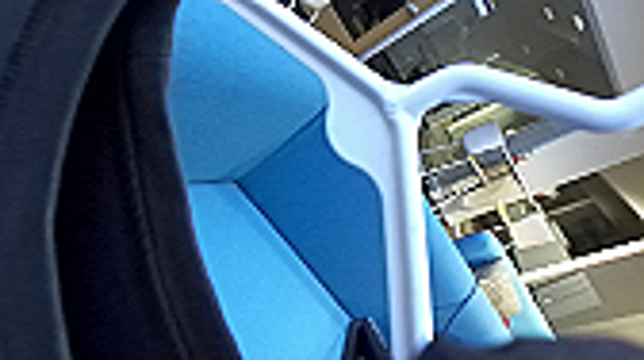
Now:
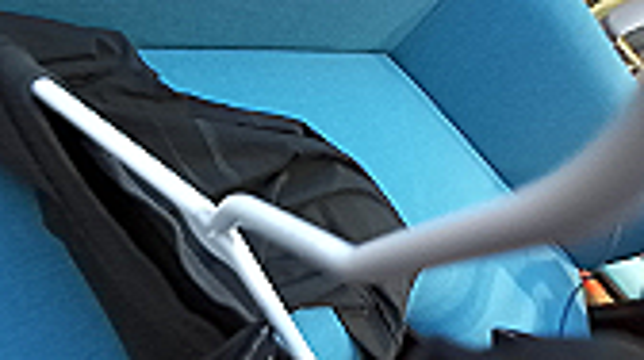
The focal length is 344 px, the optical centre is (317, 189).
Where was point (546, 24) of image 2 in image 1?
[369, 183]
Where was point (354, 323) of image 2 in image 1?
out of view
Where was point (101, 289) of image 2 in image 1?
out of view
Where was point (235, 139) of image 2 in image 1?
out of view
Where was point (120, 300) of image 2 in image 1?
out of view
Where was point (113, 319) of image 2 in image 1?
out of view
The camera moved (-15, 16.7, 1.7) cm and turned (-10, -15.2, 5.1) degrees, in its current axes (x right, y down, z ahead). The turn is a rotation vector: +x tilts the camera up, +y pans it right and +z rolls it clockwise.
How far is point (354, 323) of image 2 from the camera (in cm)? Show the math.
Same point in image 1: out of view, so can't triangulate
Estimated depth ≈ 45.0 cm
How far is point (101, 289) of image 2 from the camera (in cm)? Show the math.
Same point in image 1: out of view, so can't triangulate
Estimated depth ≈ 30.6 cm
